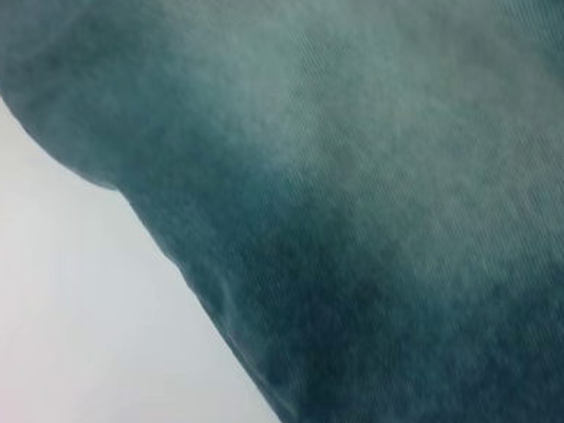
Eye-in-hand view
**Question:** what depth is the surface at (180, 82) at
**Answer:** 290 millimeters

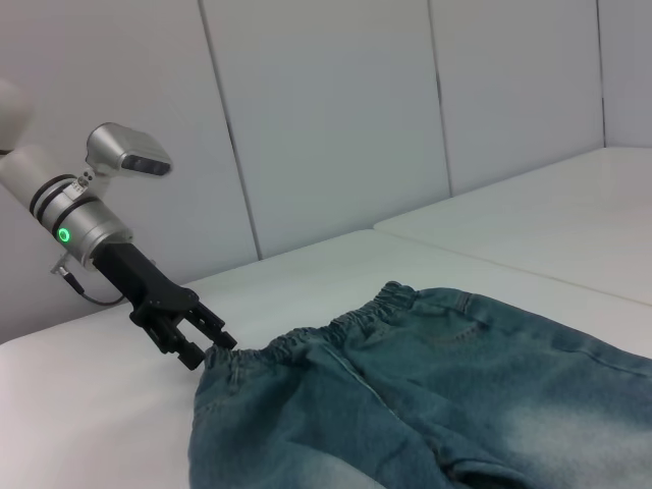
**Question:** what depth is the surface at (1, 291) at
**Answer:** 881 millimeters

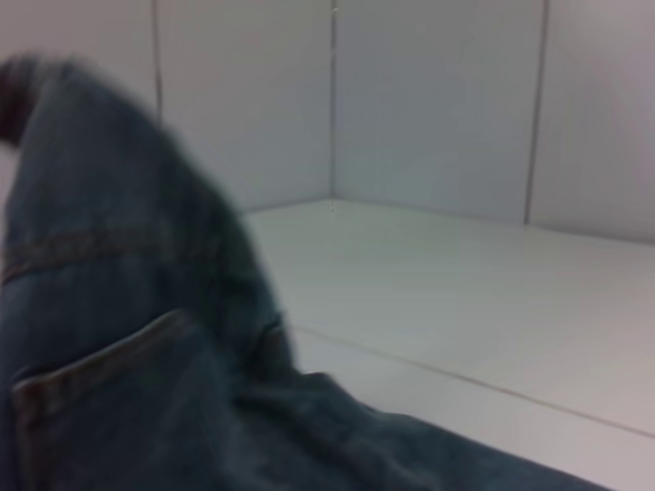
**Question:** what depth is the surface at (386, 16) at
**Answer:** 1053 millimeters

